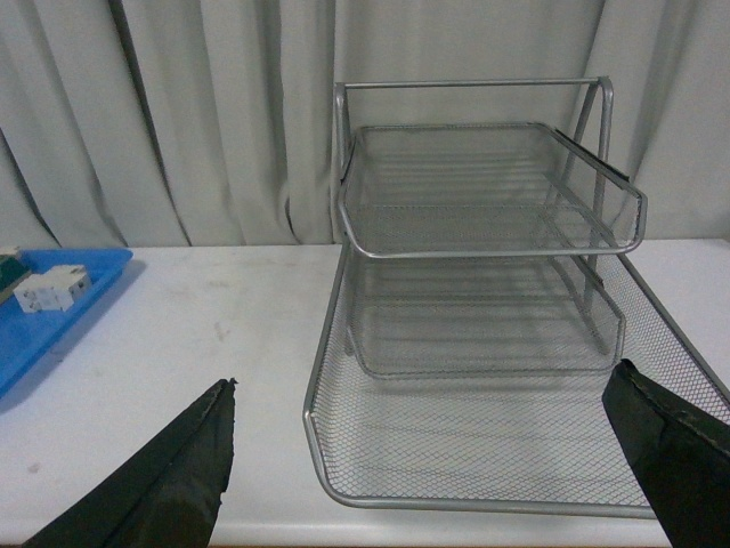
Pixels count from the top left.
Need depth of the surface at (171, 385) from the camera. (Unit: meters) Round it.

0.47 m

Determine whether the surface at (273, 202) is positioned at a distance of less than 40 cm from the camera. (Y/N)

N

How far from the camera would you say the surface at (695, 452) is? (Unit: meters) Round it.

0.07 m

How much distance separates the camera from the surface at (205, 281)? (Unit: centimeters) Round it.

63 cm

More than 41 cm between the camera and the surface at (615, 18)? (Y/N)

Y

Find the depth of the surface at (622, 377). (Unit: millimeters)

93 mm

